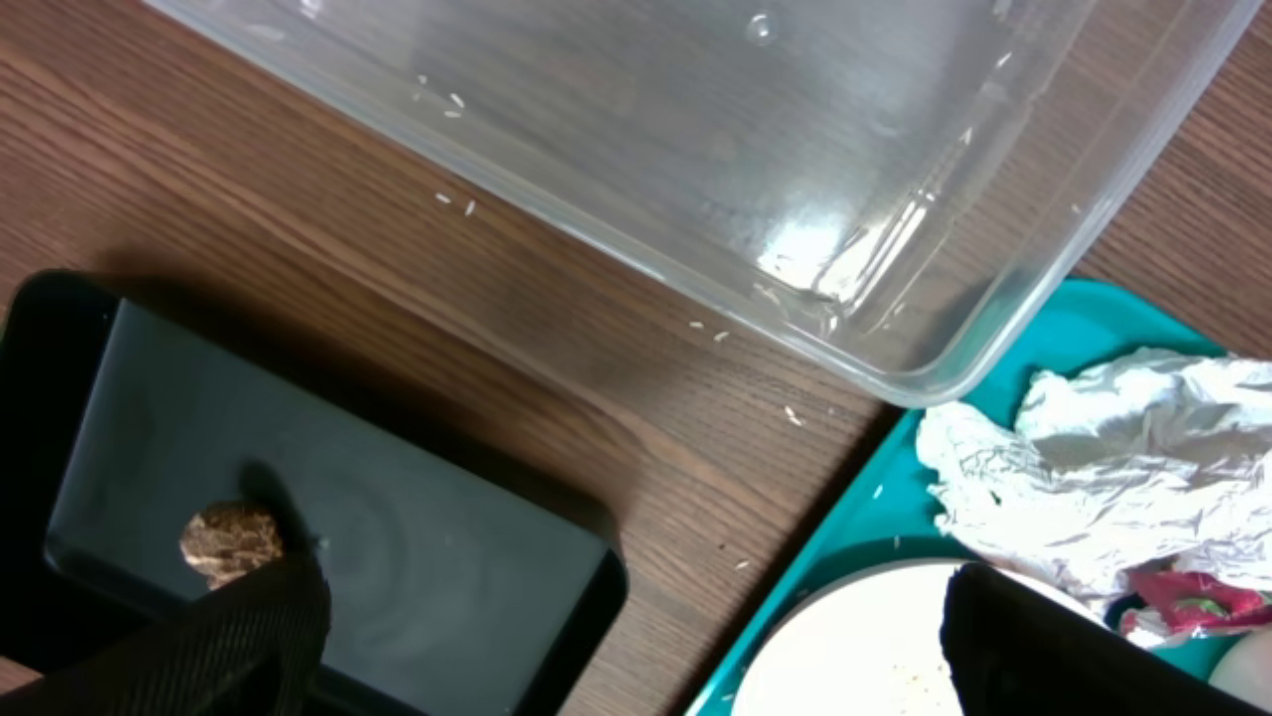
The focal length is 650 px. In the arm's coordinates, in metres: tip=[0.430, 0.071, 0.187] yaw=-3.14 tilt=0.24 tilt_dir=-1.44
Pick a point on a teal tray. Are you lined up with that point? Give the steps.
Teal tray: pixel (1098, 321)
Spot straight below the gripper: (650, 343)
Offset right in the picture ≈ 0.185 m
Offset up in the picture ≈ 0.015 m
Picture right, in the arm's axes = (cos(yaw), sin(yaw)) = (cos(-3.14), sin(-3.14)) = (-1.000, -0.002)
Picture up, in the arm's axes = (-sin(yaw), cos(yaw)) = (0.002, -1.000)
Move = offset right * picture right + offset up * picture up = 0.185 * (-1.000, -0.002) + 0.015 * (0.002, -1.000) = (-0.185, -0.015) m
Target = tip + move = (0.430, 0.071) + (-0.185, -0.015) = (0.245, 0.056) m
Length of the move = sqrt((-0.185)^2 + (-0.015)^2) = 0.186 m
Lined up (within 0.02 m)? 0.186 >= 0.02, so no
